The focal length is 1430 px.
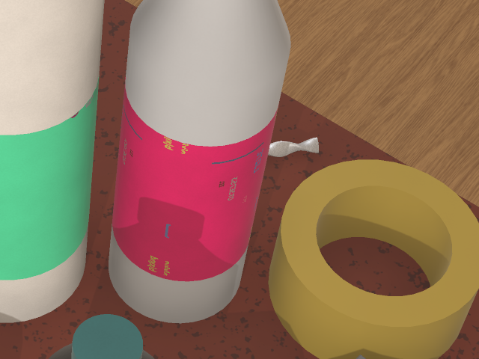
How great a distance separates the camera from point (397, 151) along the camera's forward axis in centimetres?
192.3

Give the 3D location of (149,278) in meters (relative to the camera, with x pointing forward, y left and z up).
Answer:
(0.763, 0.048, -0.053)

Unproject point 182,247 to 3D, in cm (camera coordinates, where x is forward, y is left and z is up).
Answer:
(73.6, 2.9, -3.5)

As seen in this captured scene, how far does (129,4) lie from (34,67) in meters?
0.326

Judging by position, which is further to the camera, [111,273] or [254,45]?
[111,273]

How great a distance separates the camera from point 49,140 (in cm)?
67.1

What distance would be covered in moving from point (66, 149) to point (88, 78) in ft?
0.132

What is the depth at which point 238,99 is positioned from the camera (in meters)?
0.654

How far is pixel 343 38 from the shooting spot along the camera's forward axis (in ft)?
6.724

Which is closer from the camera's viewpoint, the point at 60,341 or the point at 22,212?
the point at 22,212

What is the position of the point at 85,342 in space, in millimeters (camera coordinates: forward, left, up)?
(605, 65, -69)

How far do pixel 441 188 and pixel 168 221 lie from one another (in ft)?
0.581

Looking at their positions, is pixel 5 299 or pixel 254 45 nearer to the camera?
pixel 254 45

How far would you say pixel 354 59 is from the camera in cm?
202.5

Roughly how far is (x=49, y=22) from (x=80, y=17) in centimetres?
1.8

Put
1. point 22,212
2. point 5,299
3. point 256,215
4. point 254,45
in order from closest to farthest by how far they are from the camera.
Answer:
1. point 254,45
2. point 22,212
3. point 5,299
4. point 256,215

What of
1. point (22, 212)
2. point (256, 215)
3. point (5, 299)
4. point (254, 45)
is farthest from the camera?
point (256, 215)

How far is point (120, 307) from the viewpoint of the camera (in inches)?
31.16

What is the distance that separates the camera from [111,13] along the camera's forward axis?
0.938 meters

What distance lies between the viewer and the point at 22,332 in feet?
2.537

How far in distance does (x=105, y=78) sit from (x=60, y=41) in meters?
0.277

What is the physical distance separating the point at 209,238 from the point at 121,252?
0.197 ft

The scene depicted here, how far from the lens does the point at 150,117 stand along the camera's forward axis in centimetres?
67.3
